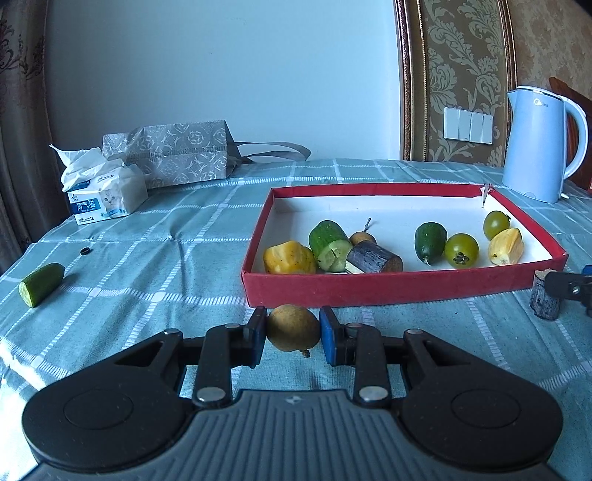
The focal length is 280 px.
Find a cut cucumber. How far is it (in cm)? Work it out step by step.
Pixel: (329, 244)
Edge pixels: (315, 257), (347, 237)
Span in pixels = sqrt((347 - 315)^2 + (257 - 237)^2) = 38 px
Real span: about 3.2 cm
Distance from the camera = focal length * real span / span in pixels = 280 * 3.2 / 38 = 23.6 cm
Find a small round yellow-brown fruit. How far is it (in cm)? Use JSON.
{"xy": [292, 328], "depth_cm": 13.1}
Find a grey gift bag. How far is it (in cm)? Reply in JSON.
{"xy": [173, 154], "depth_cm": 49.8}
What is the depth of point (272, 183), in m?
0.48
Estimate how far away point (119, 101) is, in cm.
69.5
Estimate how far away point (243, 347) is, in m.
0.10
